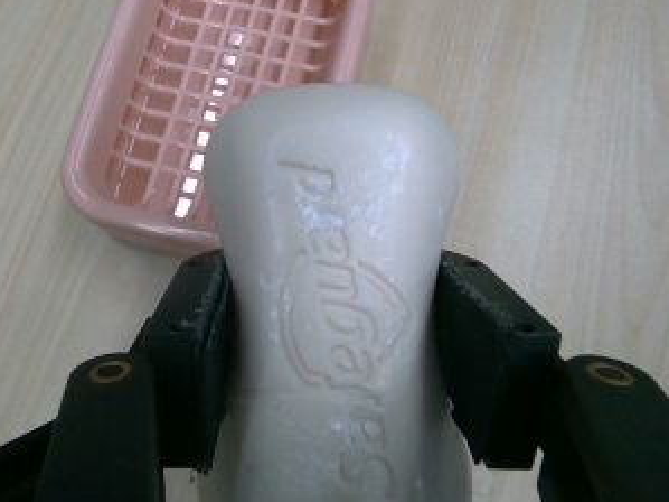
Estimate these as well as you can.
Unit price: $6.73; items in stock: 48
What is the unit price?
$6.73
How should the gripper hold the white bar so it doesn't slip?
Grip it at its narrower middle with firm, even pressure, since soap can be slippery.
Which is further off, pixel (435, 303) or pixel (580, 153)?
pixel (580, 153)
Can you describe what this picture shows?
A black two-fingered gripper holds a white bar of soap with embossed lettering above a light wood-grain surface, with a pink plastic slotted tray behind it.
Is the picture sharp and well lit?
It is lit well enough to see everything, but it looks a little soft and low in resolution.
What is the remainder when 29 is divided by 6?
5
Need depth of the pink plastic slotted soap dish seen at (204, 95) from the camera. Round it.
18 centimeters
